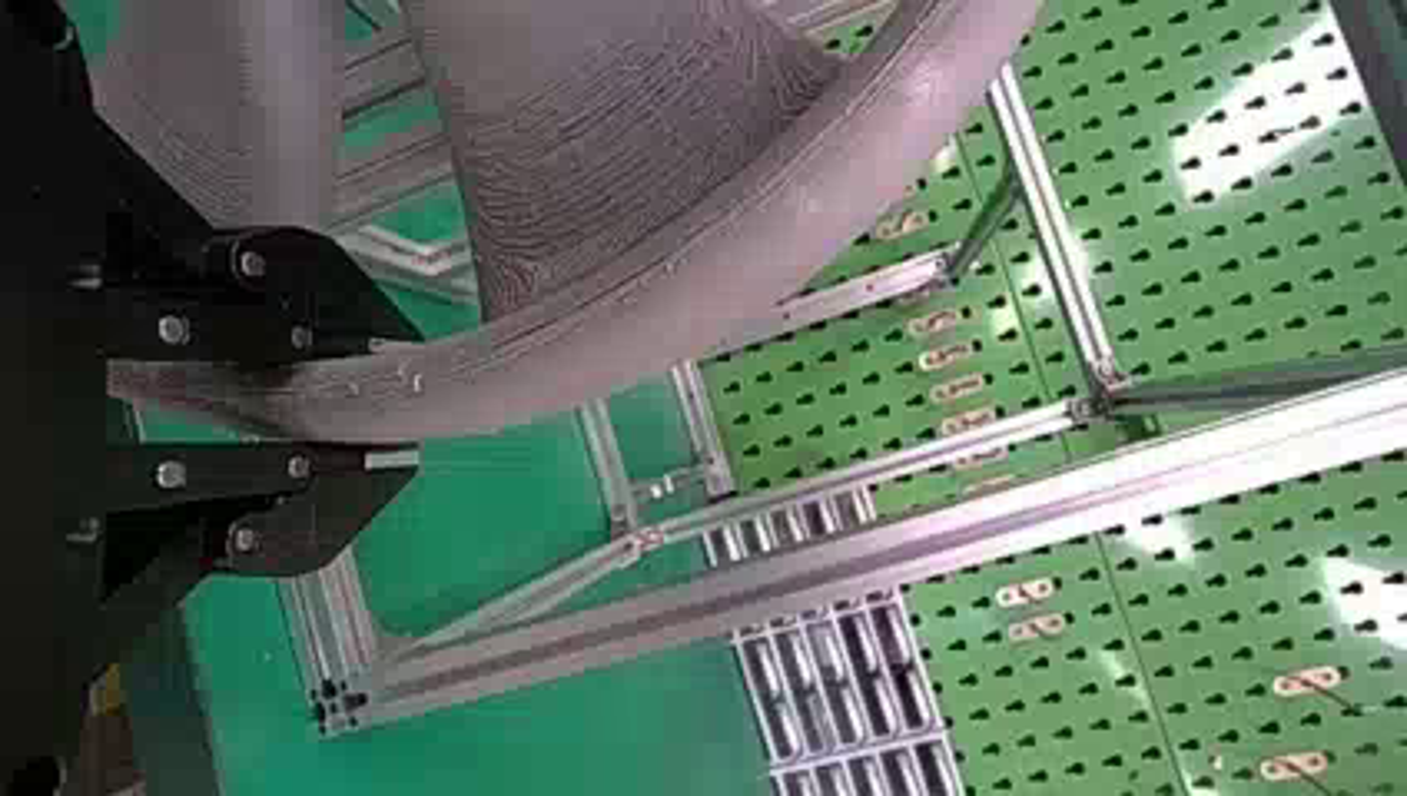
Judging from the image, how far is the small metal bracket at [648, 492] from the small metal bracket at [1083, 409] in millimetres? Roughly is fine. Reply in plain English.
Between the small metal bracket at [648, 492] and the small metal bracket at [1083, 409], the distance is 404 mm.
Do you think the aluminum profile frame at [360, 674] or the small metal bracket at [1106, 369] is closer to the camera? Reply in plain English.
Looking at the aluminum profile frame at [360, 674] and the small metal bracket at [1106, 369], the camera sits closer to the aluminum profile frame.
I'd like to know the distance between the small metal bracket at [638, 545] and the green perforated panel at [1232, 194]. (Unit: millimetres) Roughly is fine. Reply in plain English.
As the crow flies, the small metal bracket at [638, 545] to the green perforated panel at [1232, 194] is 939 mm.
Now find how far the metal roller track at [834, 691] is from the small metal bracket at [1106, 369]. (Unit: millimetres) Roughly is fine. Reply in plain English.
The straight-line distance between the small metal bracket at [1106, 369] and the metal roller track at [834, 691] is 535 mm.
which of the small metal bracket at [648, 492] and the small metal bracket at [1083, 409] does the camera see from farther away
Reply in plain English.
Of the small metal bracket at [648, 492] and the small metal bracket at [1083, 409], the camera is farther from the small metal bracket at [648, 492].
